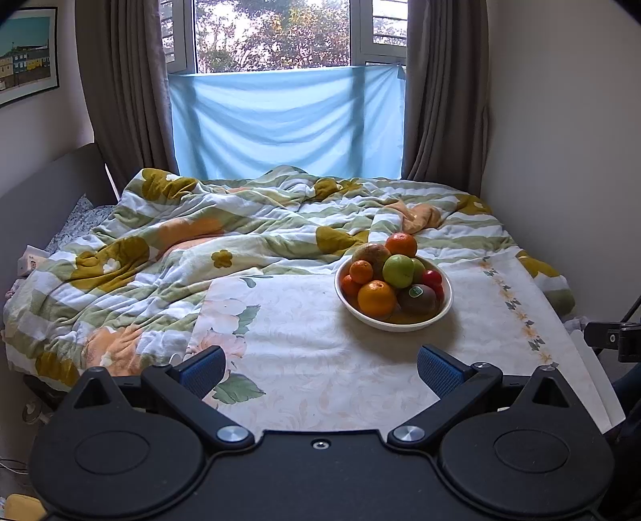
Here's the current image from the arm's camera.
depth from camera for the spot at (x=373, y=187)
Depth: 127.5 centimeters.
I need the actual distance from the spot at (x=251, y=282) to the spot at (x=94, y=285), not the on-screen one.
~64.3 centimeters
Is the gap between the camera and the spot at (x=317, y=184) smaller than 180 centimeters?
Yes
